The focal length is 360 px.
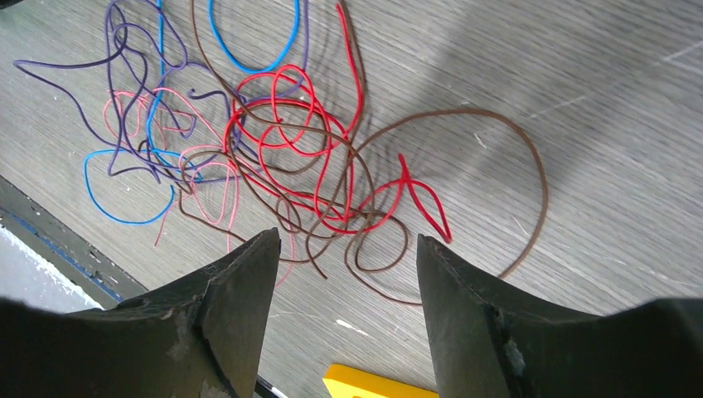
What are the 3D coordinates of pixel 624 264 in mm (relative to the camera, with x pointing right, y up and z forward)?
(122, -29, 160)

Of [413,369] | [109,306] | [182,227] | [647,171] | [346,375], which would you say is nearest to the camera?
[647,171]

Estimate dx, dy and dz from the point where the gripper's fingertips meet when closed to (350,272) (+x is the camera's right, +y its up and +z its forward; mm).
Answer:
(1, -29, 79)

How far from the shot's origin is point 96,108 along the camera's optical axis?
0.926 feet

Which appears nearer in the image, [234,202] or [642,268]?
[642,268]

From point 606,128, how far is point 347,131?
0.363 ft

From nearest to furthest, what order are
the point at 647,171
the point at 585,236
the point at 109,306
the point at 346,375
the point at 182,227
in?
the point at 647,171
the point at 585,236
the point at 346,375
the point at 182,227
the point at 109,306

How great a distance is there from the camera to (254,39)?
0.192m

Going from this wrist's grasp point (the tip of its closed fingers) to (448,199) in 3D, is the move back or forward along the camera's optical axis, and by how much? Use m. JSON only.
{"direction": "forward", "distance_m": 0.035}

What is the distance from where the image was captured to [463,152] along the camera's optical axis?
0.170m

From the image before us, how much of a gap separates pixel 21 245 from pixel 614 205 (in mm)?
663

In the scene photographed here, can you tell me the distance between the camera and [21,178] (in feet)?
1.320

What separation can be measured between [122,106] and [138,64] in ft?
0.150

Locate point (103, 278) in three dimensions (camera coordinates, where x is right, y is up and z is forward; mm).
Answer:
(-299, -93, 424)

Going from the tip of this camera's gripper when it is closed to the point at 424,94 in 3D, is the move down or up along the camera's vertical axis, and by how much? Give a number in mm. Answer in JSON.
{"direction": "up", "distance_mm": 66}

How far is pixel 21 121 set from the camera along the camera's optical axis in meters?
0.345

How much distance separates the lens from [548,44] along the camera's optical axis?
13.7cm

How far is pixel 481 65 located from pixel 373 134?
55mm

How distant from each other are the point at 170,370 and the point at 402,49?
149mm

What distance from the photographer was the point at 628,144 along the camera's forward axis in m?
0.139

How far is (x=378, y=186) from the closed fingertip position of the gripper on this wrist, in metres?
0.058

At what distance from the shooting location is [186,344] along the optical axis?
6.8 centimetres

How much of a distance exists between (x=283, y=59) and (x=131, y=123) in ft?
0.513

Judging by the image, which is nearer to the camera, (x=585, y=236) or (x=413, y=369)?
(x=585, y=236)

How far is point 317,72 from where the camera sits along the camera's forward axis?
0.606ft

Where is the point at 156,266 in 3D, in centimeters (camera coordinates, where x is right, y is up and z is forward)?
(-19.7, -6.6, 35.5)

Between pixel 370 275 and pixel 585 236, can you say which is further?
pixel 370 275
